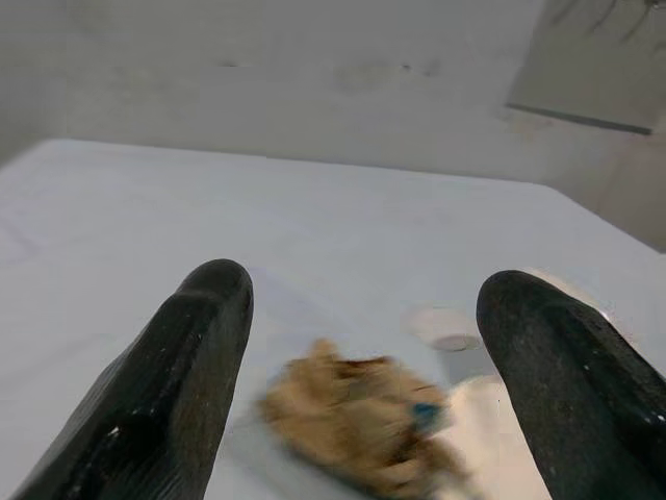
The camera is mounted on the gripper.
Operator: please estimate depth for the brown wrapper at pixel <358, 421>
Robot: The camera is 17.8 centimetres from the brown wrapper at pixel <358, 421>.
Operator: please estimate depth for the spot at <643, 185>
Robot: The camera is 84.9 centimetres from the spot at <643, 185>.
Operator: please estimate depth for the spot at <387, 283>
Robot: The camera is 35.3 centimetres from the spot at <387, 283>.
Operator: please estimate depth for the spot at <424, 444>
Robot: The camera is 17.8 centimetres from the spot at <424, 444>.
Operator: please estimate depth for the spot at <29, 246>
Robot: The camera is 32.1 centimetres from the spot at <29, 246>.
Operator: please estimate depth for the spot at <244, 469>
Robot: The camera is 18.5 centimetres from the spot at <244, 469>.
